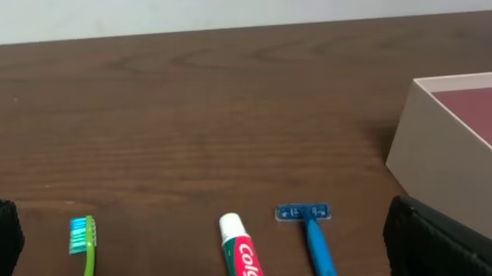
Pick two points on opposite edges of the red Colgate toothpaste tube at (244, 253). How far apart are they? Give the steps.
True size: about 2.2 cm
Edge pixels: (225, 261), (255, 250)
Size in pixels = sqrt((255 - 225)^2 + (261 - 250)^2) = 32 px
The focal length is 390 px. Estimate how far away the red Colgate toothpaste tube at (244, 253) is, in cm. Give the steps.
Depth = focal length * true size / size in pixels = 390 * 2.2 / 32 = 26.8 cm
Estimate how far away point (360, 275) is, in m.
0.261
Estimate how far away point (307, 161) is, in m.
0.358
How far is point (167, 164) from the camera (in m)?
0.359
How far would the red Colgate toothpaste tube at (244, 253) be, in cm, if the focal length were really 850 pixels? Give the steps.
Depth = focal length * true size / size in pixels = 850 * 2.2 / 32 = 58.4 cm
